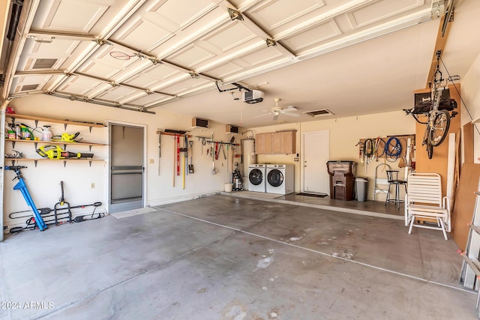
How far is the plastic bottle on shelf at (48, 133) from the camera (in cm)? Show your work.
Endpoints: (47, 125), (47, 141)
Real size ≈ 30.2 cm
Apparent size = 141 - 125 = 16 px
Focal length ≈ 210 px
Depth = focal length · real size / apparent size = 210 · 30.2 / 16 = 396.4 cm
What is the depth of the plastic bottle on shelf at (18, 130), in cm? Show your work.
Endpoints: (17, 123), (18, 139)
Real size ≈ 28.1 cm
Apparent size = √((18 - 17)² + (139 - 123)²) = 16 px
Depth = focal length · real size / apparent size = 210 · 28.1 / 16 = 368.8 cm
